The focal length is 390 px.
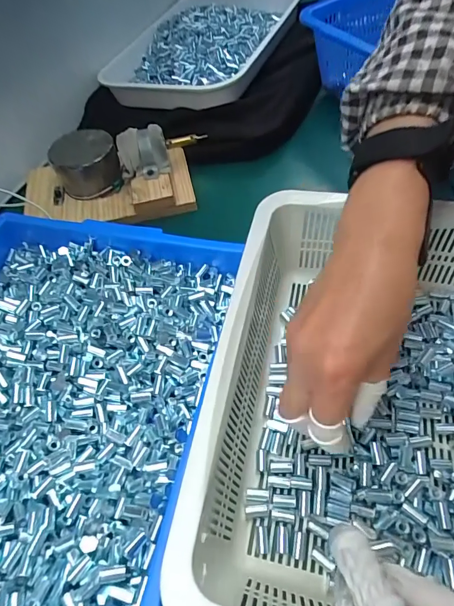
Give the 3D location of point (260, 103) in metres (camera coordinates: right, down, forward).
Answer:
(0.048, -0.283, 0.548)

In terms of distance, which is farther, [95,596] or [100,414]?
[100,414]

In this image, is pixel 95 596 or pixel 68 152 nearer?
pixel 95 596

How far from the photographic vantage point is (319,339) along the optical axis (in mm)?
212

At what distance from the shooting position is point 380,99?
23.9 centimetres

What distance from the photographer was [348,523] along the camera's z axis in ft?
0.886

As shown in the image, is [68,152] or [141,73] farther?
[141,73]

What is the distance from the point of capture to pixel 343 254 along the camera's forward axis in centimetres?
22.3

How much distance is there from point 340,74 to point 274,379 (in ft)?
1.513

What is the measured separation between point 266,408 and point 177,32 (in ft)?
2.137

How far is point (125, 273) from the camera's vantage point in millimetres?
393

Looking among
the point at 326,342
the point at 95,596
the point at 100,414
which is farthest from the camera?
the point at 100,414

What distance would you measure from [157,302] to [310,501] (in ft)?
0.706

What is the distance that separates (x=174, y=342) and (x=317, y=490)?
6.51 inches

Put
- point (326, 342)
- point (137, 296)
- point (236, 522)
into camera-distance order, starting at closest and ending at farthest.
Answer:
point (326, 342) → point (236, 522) → point (137, 296)

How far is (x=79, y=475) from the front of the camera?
29.4 cm

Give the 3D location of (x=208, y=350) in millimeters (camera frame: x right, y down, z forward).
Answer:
(-16, 42, 344)

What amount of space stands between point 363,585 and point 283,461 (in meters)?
0.144

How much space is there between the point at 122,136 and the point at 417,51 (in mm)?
337

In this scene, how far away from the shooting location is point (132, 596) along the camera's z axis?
0.801 feet

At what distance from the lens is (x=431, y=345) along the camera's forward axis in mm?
337

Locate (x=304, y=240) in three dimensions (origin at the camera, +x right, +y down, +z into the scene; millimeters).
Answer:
(75, -60, 373)

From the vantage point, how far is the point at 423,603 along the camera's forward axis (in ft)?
0.528
